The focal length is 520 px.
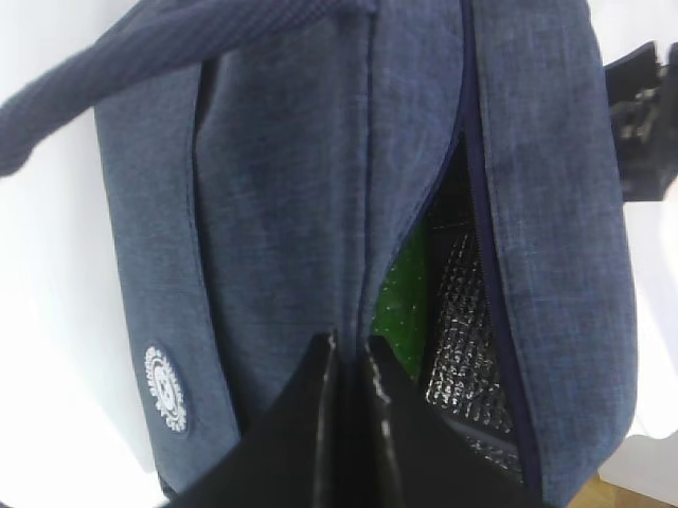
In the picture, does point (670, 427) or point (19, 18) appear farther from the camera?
point (670, 427)

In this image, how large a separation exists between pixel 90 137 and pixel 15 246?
0.056 m

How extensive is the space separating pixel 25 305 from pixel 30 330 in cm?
1.1

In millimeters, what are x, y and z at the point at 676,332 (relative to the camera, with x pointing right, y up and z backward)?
(275, -79, -430)

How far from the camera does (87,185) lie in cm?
23.1

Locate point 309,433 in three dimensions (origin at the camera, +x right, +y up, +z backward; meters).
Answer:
(-0.005, -0.031, -0.083)

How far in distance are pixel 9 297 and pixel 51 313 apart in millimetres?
17

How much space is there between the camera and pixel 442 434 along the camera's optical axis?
0.274ft

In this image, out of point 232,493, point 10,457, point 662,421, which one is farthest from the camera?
point 662,421

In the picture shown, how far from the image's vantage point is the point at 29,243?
0.721ft

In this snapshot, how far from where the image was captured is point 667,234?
1.411ft

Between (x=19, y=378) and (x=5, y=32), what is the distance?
14.4 cm

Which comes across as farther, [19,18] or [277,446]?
[19,18]

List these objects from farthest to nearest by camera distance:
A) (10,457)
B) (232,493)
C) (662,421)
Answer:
(662,421), (10,457), (232,493)

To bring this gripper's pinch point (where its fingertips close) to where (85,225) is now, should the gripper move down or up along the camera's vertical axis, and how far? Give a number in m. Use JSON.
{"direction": "up", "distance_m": 0.037}

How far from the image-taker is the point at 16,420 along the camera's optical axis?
21.4 cm

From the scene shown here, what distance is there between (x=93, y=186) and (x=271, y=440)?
0.617 feet

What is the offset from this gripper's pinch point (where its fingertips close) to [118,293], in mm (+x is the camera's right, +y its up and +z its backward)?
(-101, 6, -115)

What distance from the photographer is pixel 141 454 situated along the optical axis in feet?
0.776

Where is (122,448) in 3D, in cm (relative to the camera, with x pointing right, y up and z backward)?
(-9.6, -9.4, -23.3)

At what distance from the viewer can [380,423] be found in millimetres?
89

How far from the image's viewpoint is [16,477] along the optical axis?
21.3cm

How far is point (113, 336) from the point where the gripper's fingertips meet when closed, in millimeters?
153

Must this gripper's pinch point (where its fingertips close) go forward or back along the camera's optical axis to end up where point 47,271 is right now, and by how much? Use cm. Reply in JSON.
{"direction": "forward", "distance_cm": 10.2}

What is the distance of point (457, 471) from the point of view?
0.073 m

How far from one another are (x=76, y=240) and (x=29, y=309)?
0.034 m

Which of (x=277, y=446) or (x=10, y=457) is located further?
(x=10, y=457)
